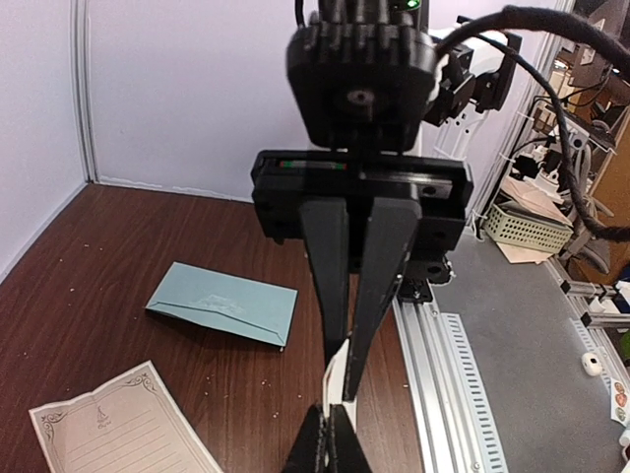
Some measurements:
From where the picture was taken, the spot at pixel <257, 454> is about 12.8 inches away.
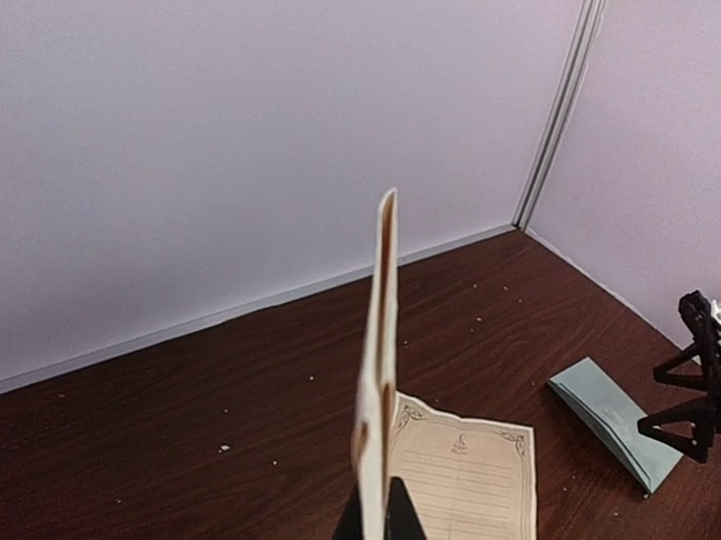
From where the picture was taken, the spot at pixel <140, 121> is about 14.7 inches away.
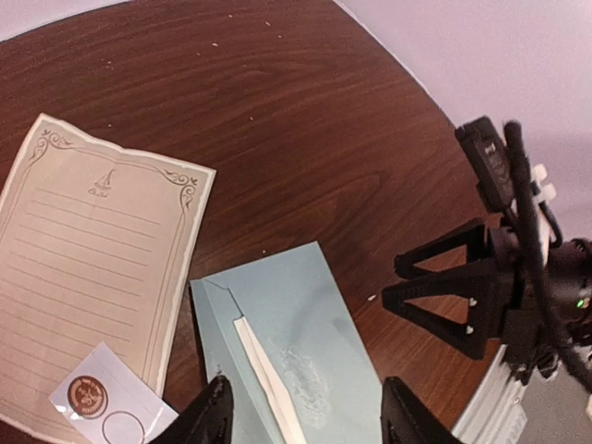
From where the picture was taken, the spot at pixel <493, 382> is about 12.3 inches away.
